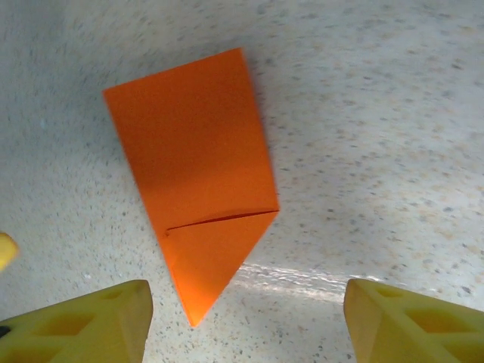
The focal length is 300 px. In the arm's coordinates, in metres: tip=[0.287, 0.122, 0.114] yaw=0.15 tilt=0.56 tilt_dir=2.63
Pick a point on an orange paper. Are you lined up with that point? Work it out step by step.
Orange paper: at (187, 121)
Spot straight below the gripper: (321, 220)
Gap right in the image ≈ -0.083 m
Gap up in the image ≈ 0.063 m
Image right, in the arm's axes = (cos(yaw), sin(yaw)) = (cos(0.15), sin(0.15)) = (0.989, 0.149)
Image up, in the arm's axes = (-sin(yaw), cos(yaw)) = (-0.149, 0.989)
Move = gap right × image right + gap up × image up = -0.083 × (0.989, 0.149) + 0.063 × (-0.149, 0.989) = (-0.091, 0.050) m
Goal = tip + move = (0.287, 0.122) + (-0.091, 0.050) = (0.196, 0.172) m
Length of the move = √((-0.091)² + 0.050²) = 0.104 m
Lined up (within 0.02 m)? 0.104 ≥ 0.02, so no
